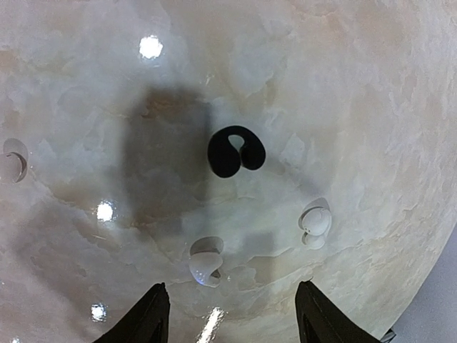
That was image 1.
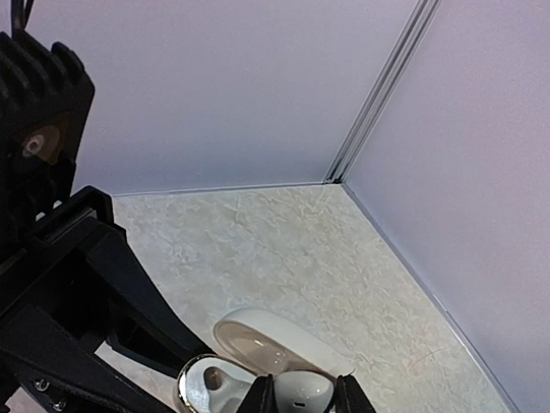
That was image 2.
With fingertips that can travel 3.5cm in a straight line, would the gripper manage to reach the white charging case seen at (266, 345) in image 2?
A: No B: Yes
B
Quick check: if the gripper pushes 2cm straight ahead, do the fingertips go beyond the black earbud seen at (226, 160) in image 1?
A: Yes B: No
B
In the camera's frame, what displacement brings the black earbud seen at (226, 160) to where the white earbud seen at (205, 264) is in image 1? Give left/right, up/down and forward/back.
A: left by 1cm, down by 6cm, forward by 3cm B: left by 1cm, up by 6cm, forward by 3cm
A
